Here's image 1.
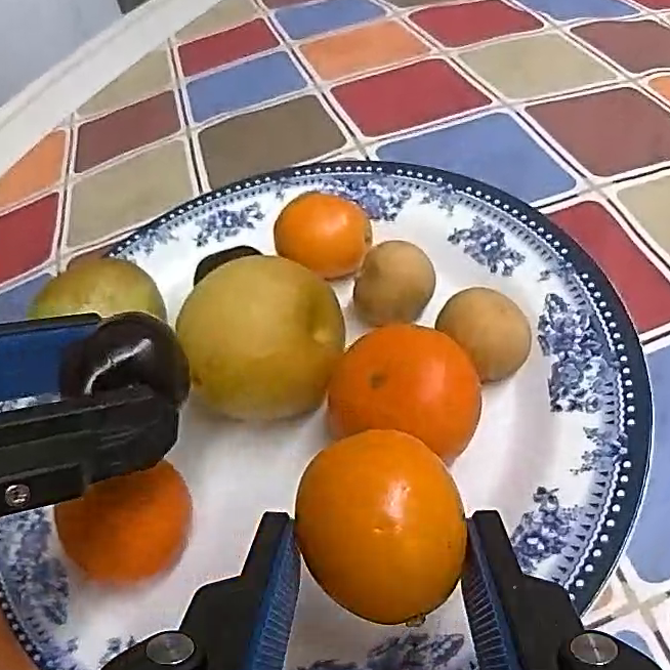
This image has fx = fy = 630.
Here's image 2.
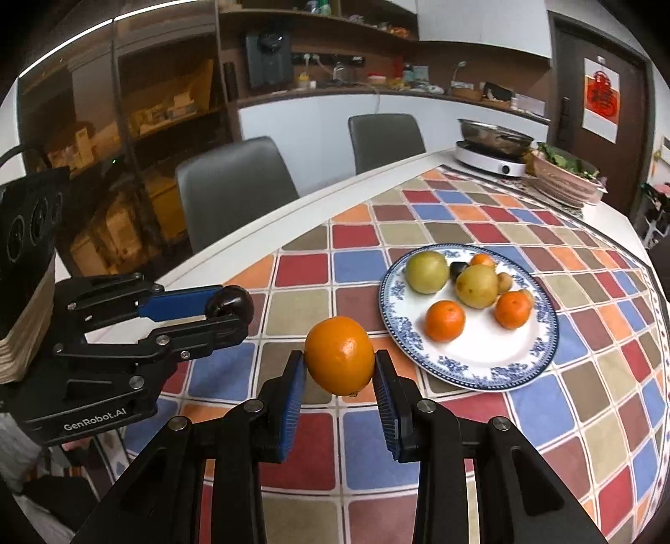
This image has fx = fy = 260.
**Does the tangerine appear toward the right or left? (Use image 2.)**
Right.

